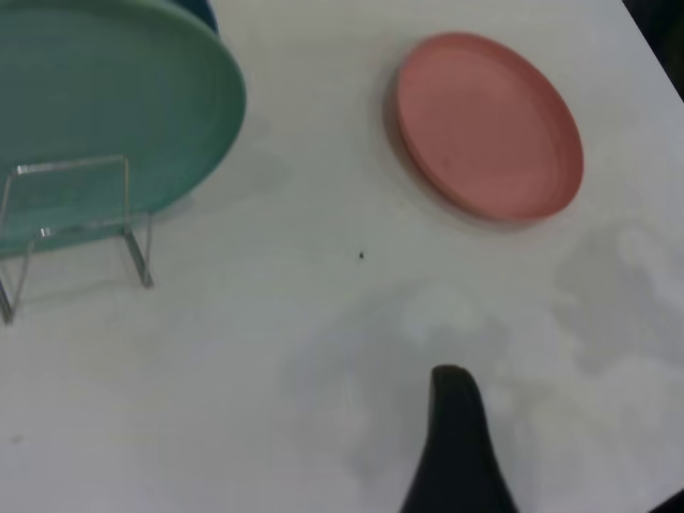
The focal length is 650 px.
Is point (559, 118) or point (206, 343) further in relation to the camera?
point (559, 118)

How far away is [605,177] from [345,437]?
1.346 feet

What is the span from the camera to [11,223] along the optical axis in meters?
0.388

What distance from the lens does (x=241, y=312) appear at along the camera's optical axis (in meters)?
0.453

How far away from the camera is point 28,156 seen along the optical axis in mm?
352

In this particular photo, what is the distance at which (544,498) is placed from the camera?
1.631 feet

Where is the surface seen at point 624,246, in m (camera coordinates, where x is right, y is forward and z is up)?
(0.271, 0.650, 0.018)

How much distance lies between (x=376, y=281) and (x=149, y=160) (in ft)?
0.652

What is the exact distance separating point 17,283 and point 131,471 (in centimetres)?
13.3

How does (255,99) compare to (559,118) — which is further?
(559,118)

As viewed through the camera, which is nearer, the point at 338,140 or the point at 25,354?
the point at 25,354

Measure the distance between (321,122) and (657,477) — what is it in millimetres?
410

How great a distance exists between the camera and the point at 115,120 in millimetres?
355

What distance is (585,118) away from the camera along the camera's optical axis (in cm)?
70.9

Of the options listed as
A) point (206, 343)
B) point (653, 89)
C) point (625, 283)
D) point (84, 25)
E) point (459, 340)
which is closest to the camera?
point (84, 25)

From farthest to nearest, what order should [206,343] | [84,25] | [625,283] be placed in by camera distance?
1. [625,283]
2. [206,343]
3. [84,25]

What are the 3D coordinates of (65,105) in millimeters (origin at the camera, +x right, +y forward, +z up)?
(-142, 332, 80)

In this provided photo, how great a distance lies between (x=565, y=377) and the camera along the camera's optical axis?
0.552 meters

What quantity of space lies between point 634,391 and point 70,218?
1.562ft

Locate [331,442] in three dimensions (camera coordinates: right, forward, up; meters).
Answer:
(-0.012, 0.443, -0.121)

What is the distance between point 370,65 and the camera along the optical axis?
604mm

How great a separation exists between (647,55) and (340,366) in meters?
0.603

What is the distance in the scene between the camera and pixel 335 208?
0.522 m
